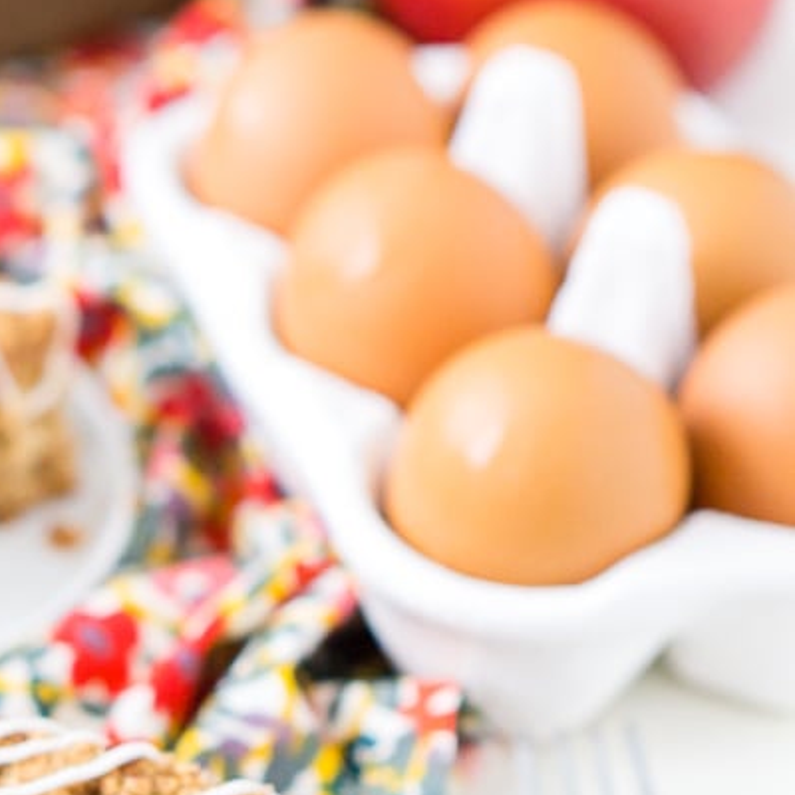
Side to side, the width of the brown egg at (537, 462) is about 4 centimeters.
